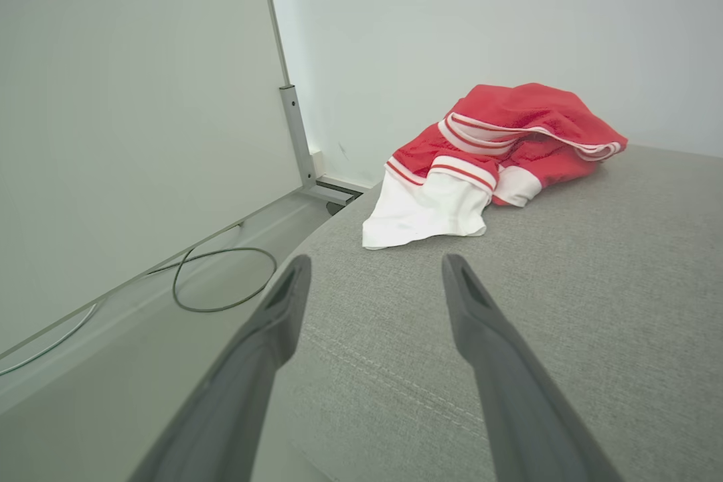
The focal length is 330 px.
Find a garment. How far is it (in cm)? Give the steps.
Pixel: (520, 139)
Endpoints: (449, 112), (501, 203)
Apparent span = √((501 − 449)² + (203 − 112)²) = 105 px
Physical span ≈ 10.9 cm
Depth = focal length × physical span / apparent span = 330 × 10.9 / 105 = 34.3 cm
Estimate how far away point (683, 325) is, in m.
0.204
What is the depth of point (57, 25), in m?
0.496
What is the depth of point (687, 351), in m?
0.192
